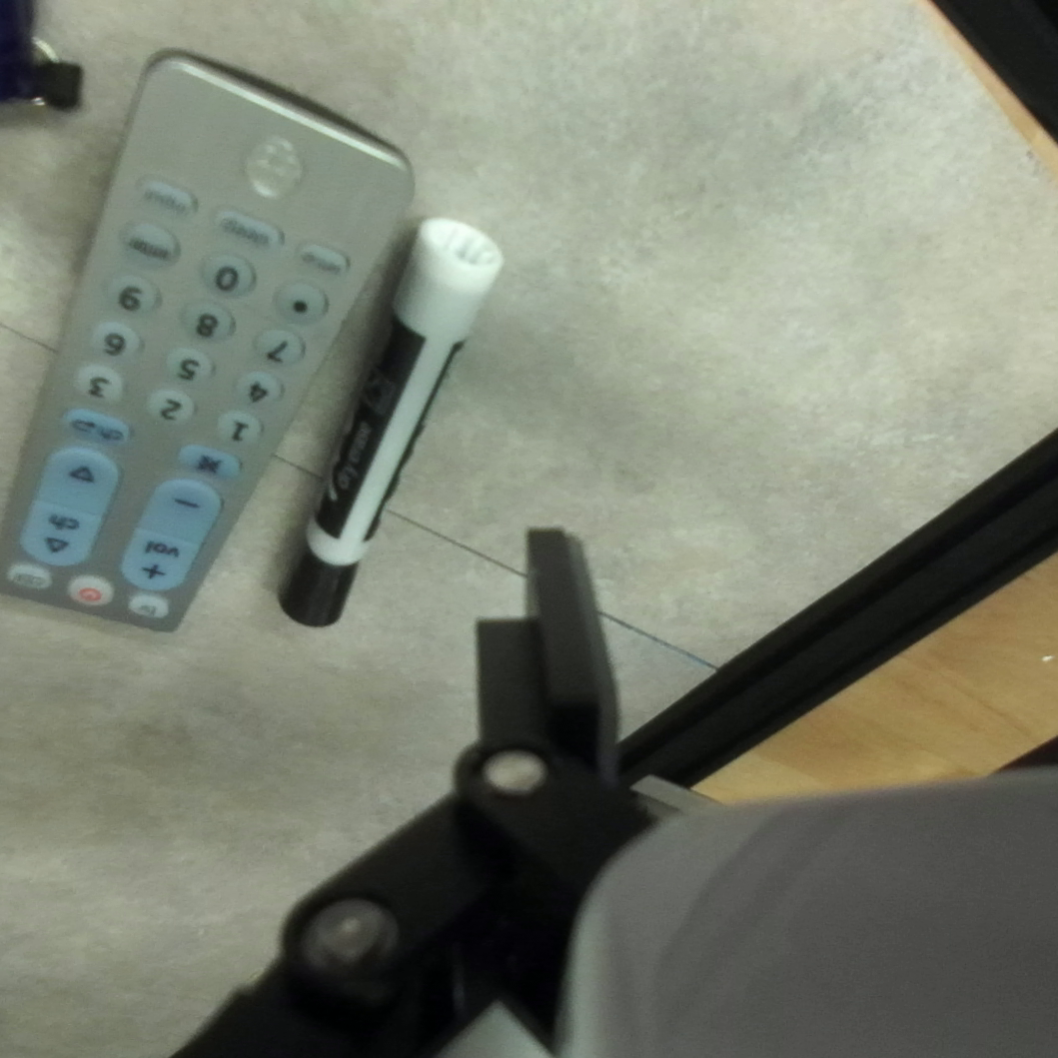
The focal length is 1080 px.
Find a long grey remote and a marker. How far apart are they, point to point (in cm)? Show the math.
Long grey remote: at (256, 196), depth ≈ 18.9 cm
Marker: at (456, 260), depth ≈ 21.6 cm
Offset across the image ≈ 3.4 cm
Depth offset = 21.6 - 18.9 = 2.7 cm
Total distance = sqrt(offset across the image^2 + depth offset^2) = sqrt(3.4^2 + 2.7^2) = 4.3 cm
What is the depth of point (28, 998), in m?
0.48
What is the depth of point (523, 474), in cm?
28.1
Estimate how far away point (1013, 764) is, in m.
0.41
